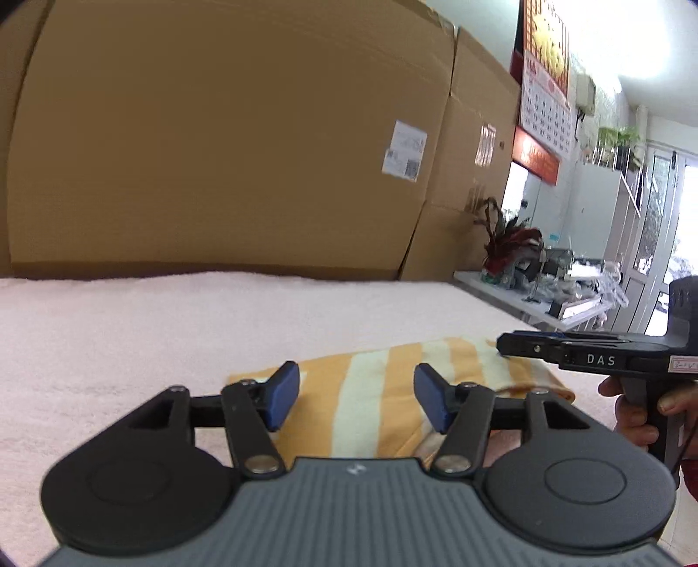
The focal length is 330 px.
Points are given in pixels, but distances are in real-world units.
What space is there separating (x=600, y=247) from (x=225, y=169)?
1.190m

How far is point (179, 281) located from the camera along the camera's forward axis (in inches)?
14.03

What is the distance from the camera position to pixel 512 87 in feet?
2.017

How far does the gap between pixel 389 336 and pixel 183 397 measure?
0.290 meters

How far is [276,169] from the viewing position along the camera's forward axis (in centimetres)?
40.5

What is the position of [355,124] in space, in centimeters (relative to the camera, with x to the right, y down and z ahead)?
(-0.5, -24.1, 43.2)

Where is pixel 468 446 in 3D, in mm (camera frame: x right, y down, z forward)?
(25, 36, 66)

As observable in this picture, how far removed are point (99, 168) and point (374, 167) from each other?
1.297ft

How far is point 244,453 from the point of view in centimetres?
6.3

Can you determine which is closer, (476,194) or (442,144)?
(442,144)

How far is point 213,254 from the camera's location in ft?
1.358

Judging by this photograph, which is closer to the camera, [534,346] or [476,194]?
[534,346]

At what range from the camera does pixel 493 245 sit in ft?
2.204

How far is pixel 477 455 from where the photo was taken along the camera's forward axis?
0.206 ft

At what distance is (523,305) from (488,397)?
1.880ft

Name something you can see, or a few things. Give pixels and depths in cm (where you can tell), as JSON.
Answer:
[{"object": "white side table", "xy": [545, 301]}, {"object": "pale pink towel-covered table", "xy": [153, 331], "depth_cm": 25.4}]

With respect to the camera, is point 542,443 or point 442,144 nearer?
point 542,443

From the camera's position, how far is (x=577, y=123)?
900 millimetres
